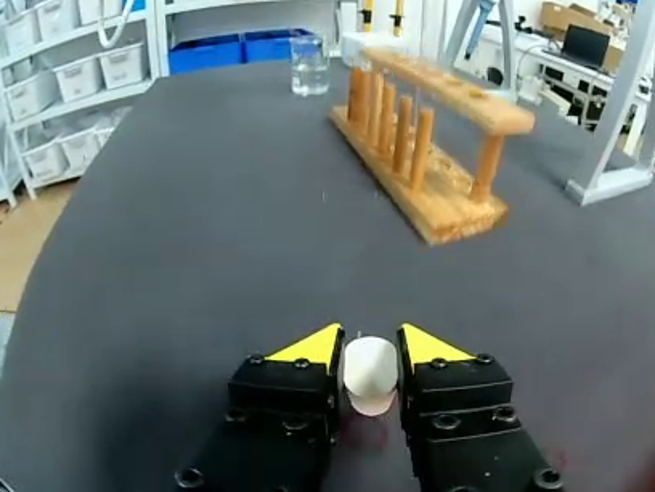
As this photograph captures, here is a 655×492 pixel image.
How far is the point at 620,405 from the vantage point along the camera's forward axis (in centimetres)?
11.0

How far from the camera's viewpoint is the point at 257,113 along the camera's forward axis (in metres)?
0.41

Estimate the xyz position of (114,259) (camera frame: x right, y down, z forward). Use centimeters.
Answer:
(-15.3, 1.4, 20.9)

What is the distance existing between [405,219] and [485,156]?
7.2cm

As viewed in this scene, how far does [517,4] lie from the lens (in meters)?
2.18

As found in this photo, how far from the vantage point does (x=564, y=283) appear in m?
0.18

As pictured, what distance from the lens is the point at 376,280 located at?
19.5 centimetres

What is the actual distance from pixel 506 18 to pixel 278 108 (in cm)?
37.7

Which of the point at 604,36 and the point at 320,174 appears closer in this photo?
the point at 320,174

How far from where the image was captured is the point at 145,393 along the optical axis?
5.49 inches

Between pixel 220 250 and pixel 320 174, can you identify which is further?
pixel 320 174

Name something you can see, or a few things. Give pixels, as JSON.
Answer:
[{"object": "beaker", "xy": [310, 66]}, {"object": "small white stopper", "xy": [370, 375]}]

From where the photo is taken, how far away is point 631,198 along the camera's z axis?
9.79 inches

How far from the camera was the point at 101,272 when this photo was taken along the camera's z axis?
7.81 inches

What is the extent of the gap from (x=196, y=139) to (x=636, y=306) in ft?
1.46

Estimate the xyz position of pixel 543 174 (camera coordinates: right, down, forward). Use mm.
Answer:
(217, -68, 287)

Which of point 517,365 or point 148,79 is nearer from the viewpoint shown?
point 517,365

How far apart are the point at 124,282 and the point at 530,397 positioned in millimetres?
241
